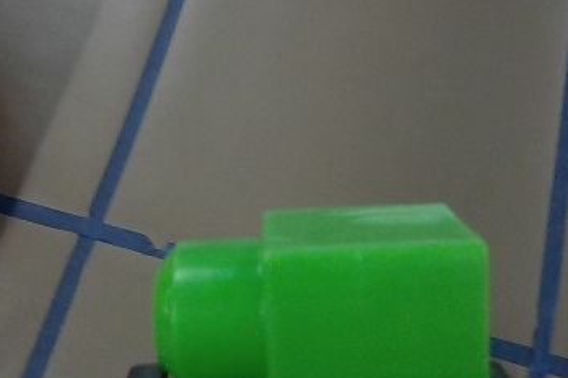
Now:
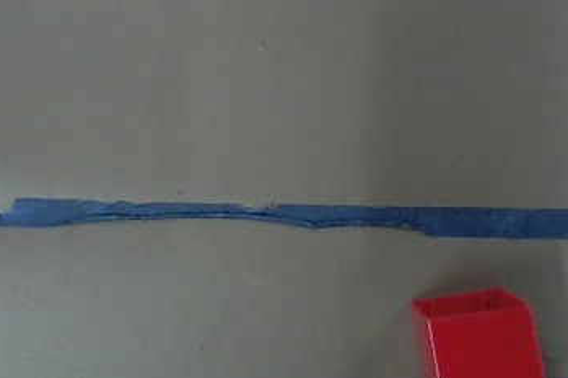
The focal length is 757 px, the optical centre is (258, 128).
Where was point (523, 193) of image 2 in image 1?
[495, 327]
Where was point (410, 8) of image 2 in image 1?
[445, 193]
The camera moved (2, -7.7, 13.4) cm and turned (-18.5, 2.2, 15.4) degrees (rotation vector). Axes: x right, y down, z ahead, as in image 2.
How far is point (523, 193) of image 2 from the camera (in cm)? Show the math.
In image 1: (495, 327)
Lens distortion: small
Without the rotation = (495, 327) rotated by (18.5, -2.2, -15.4) degrees = (470, 16)
Disparity in y = 16 - 193 = -177 px
Pixels from centre = 16 - 128 = -112 px
Depth = (focal length · move down - pixels from centre · move ahead) / disparity = (757 · (-7.7) - (-112) · 13.4) / (-177) = (-5828.9 - (-1500.8)) / (-177) = -4328.1 / (-177) = 24.5 cm
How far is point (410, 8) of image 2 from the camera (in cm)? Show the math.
In image 1: (445, 193)
Lens distortion: small
Without the rotation = (445, 193) rotated by (18.5, -2.2, -15.4) degrees = (398, -102)
Disparity in y = -102 - 8 = -110 px
Pixels from centre = -102 - 128 = -230 px
Depth = (focal length · move down - pixels from centre · move ahead) / disparity = (757 · (-7.7) - (-230) · 13.4) / (-110) = (-5828.9 - (-3082)) / (-110) = -2746.9 / (-110) = 25.0 cm
